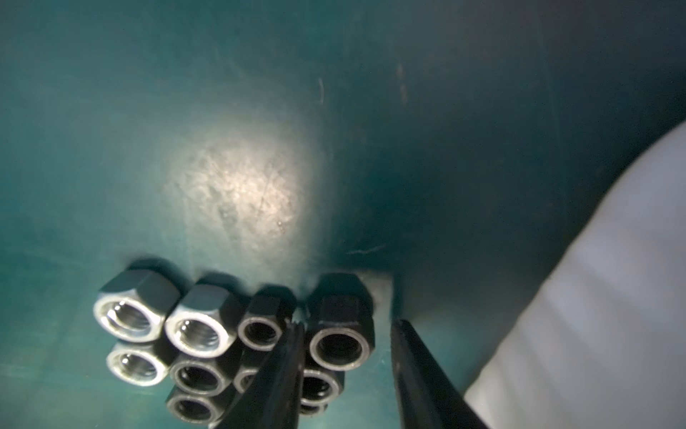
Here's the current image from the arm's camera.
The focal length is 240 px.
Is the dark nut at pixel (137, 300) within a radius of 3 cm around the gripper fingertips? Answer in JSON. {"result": false}
